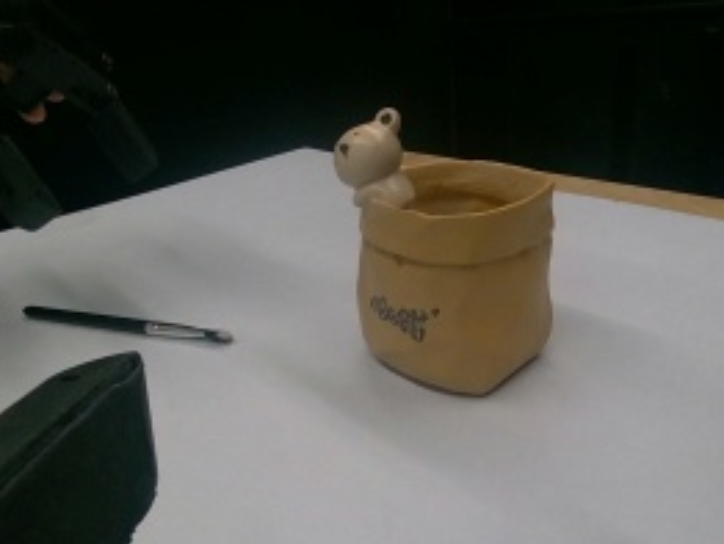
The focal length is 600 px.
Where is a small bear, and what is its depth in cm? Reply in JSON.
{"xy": [366, 153], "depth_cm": 22.5}
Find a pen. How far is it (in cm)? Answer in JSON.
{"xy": [150, 327], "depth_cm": 32.1}
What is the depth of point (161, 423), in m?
0.25
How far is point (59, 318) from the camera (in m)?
0.35
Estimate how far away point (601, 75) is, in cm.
139.9
